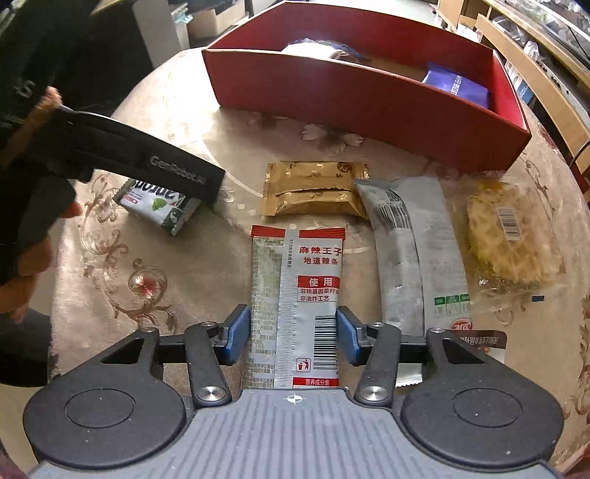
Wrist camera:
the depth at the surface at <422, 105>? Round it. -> 0.16 m
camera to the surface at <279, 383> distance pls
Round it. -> 0.13 m
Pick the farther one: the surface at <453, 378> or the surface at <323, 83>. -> The surface at <323, 83>
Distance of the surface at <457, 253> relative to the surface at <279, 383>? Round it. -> 0.13 m
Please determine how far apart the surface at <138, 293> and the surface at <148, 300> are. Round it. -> 0.01 m
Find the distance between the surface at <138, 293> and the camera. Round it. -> 0.17 m
